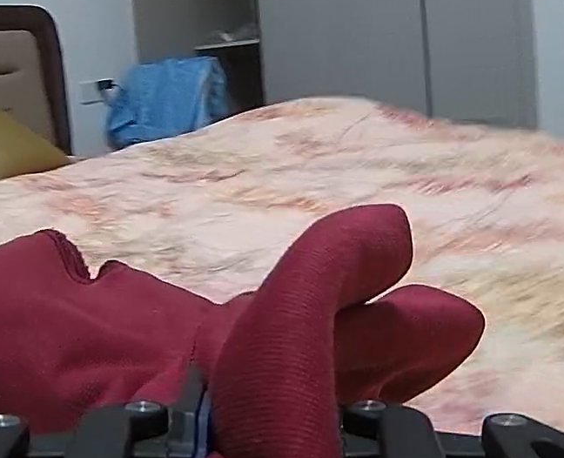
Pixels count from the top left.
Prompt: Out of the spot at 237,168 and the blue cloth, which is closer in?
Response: The spot at 237,168.

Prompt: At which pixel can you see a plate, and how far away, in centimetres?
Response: Not visible.

